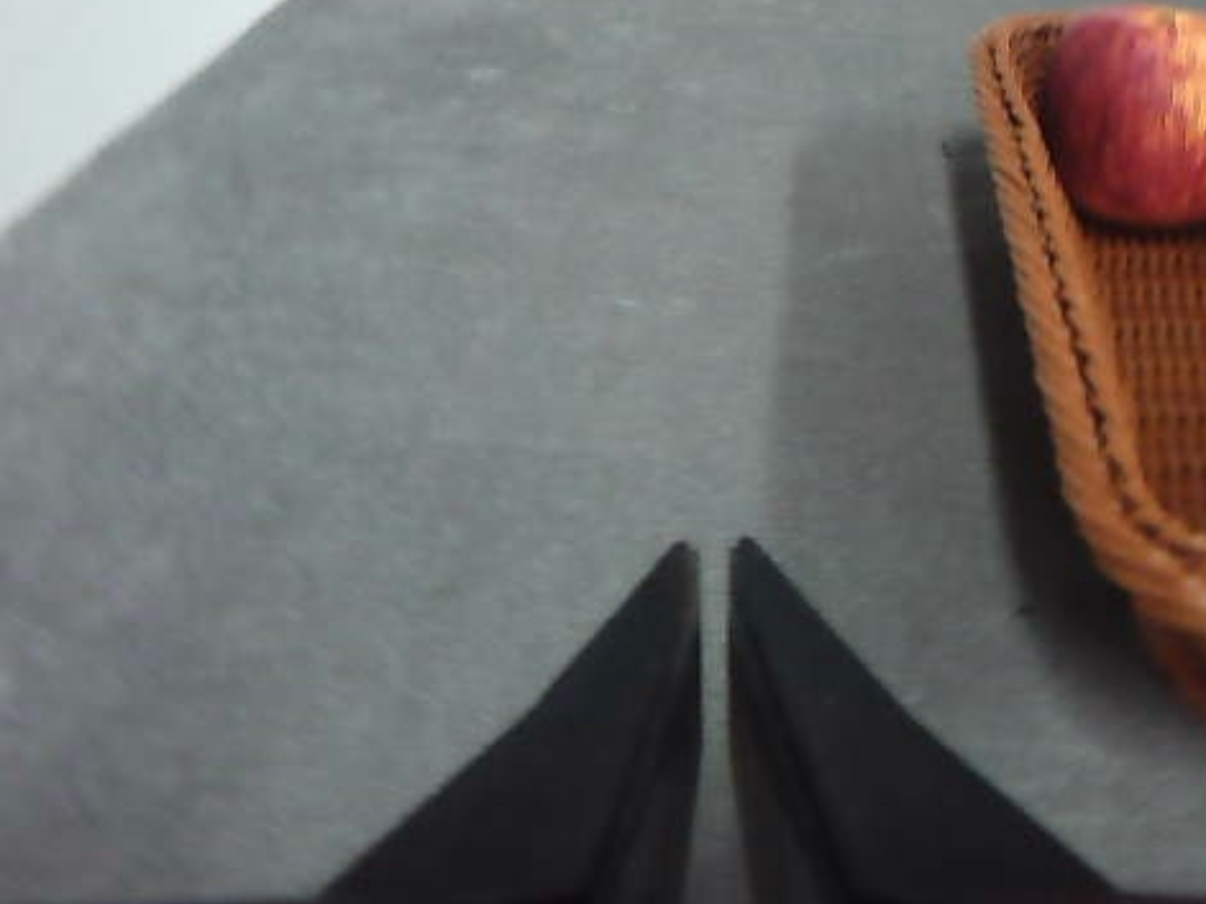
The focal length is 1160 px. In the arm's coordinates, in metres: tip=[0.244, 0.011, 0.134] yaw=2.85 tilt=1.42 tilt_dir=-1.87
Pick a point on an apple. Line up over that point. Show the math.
Apple: pixel (1153, 90)
Spot straight below the gripper: below the image
Offset right in the image ≈ 0.137 m
Offset up in the image ≈ 0.253 m
Image right, in the arm's axes = (cos(yaw), sin(yaw)) = (cos(2.85), sin(2.85)) = (-0.958, 0.287)
Image up, in the arm's axes = (-sin(yaw), cos(yaw)) = (-0.287, -0.958)
Move = offset right * image right + offset up * image up = 0.137 * (-0.958, 0.287) + 0.253 * (-0.287, -0.958) = (-0.204, -0.203) m
Goal = tip + move = (0.244, 0.011) + (-0.204, -0.203) = (0.040, -0.192) m
Distance to move = sqrt((-0.204)^2 + (-0.203)^2) = 0.288 m
Already lined up (within 0.02 m)? 0.288 >= 0.02, so no
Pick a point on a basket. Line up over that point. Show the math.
Basket: pixel (1194, 352)
Spot straight below the gripper: below the image
Offset right in the image ≈ 0.142 m
Offset up in the image ≈ 0.195 m
Image right, in the arm's axes = (cos(yaw), sin(yaw)) = (cos(2.85), sin(2.85)) = (-0.958, 0.287)
Image up, in the arm's axes = (-sin(yaw), cos(yaw)) = (-0.287, -0.958)
Move = offset right * image right + offset up * image up = 0.142 * (-0.958, 0.287) + 0.195 * (-0.287, -0.958) = (-0.192, -0.146) m
Goal = tip + move = (0.244, 0.011) + (-0.192, -0.146) = (0.052, -0.135) m
Distance to move = sqrt((-0.192)^2 + (-0.146)^2) = 0.241 m
Already lined up (within 0.02 m)? 0.241 >= 0.02, so no
